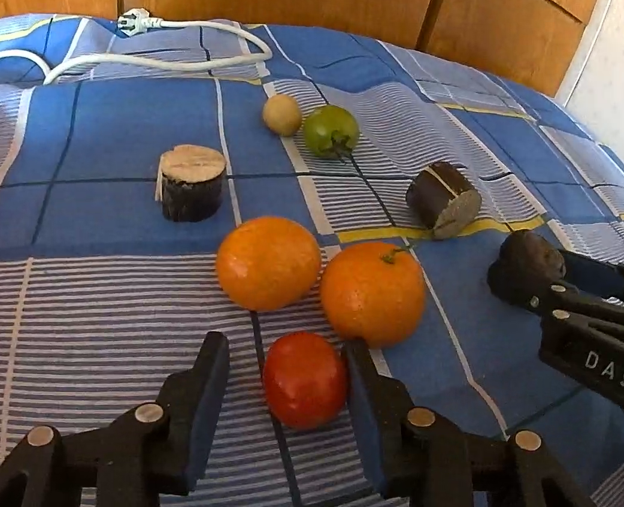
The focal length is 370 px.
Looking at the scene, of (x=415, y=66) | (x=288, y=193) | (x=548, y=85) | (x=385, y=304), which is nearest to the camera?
(x=385, y=304)

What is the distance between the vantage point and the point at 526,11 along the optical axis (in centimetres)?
42.2

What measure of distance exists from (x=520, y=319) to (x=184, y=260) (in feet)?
0.518

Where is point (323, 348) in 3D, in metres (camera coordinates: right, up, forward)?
(0.004, -0.028, 0.108)

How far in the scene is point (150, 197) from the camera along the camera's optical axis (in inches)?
6.28

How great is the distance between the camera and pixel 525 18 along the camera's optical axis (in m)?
0.433

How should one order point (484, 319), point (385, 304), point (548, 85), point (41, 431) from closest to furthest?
point (41, 431)
point (385, 304)
point (484, 319)
point (548, 85)

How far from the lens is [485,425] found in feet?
0.387

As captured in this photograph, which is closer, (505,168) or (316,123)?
(316,123)

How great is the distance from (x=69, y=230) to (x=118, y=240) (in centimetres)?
2.5

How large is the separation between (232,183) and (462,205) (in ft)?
0.382

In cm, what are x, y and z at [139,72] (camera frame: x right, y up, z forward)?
(-12.0, 12.9, 21.7)

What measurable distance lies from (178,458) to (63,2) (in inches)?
17.09

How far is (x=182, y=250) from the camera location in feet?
0.476

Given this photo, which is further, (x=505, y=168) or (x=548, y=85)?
(x=548, y=85)

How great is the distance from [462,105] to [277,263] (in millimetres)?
304

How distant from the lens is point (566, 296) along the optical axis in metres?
0.119

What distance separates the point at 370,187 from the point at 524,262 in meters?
0.093

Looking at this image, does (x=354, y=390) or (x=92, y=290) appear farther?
(x=92, y=290)

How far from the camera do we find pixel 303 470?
98 millimetres

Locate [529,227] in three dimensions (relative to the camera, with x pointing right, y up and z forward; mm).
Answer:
(145, 16, 214)

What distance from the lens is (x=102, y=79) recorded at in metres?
0.203

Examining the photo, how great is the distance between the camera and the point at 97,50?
9.81 inches
